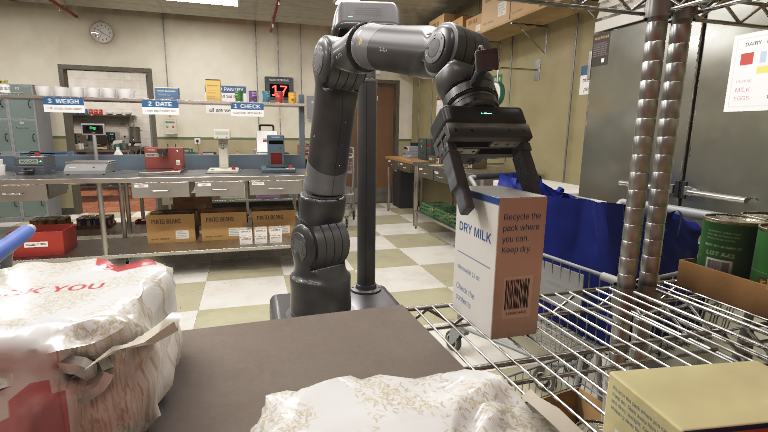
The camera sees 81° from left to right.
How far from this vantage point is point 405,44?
2.144 feet

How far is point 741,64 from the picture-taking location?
5.899ft

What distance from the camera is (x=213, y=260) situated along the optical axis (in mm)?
4397

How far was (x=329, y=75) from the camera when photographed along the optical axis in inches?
35.60

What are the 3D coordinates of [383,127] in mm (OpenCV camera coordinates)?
(-9, -1540, 7800)

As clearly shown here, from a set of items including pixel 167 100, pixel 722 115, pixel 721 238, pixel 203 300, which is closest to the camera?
pixel 721 238

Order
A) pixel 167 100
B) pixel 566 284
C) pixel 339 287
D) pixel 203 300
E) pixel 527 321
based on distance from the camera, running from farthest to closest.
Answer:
pixel 167 100 → pixel 203 300 → pixel 566 284 → pixel 339 287 → pixel 527 321

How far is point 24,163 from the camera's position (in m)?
3.589

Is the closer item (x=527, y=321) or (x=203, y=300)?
(x=527, y=321)

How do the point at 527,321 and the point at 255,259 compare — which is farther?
the point at 255,259

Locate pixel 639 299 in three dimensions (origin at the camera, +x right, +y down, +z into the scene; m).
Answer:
(0.391, 0.128, 0.686)

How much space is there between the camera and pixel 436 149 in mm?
553

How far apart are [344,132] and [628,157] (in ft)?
6.389

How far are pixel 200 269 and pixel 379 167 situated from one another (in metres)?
4.340

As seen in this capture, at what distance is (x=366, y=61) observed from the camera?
0.783 meters

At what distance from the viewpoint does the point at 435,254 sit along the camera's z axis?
4.723 metres

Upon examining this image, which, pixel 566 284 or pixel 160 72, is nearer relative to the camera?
pixel 566 284

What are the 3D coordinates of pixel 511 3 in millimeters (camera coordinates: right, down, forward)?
(1169, -1948, 4109)

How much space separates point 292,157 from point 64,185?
195.0 cm

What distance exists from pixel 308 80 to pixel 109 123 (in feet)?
16.780

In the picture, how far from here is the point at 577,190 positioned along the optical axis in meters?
3.388

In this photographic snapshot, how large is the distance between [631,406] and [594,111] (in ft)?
8.560

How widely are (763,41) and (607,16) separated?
935mm
